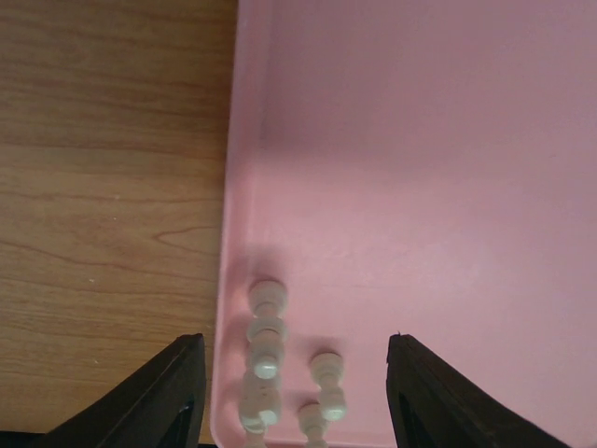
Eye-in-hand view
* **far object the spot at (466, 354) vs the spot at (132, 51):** the spot at (466, 354)
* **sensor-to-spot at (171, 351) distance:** 8.0 cm
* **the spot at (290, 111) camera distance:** 12.7 cm
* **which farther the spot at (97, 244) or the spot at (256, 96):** the spot at (97, 244)
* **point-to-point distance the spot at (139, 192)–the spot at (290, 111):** 6.5 cm
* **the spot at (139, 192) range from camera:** 13.9 cm
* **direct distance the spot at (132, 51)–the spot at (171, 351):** 9.8 cm
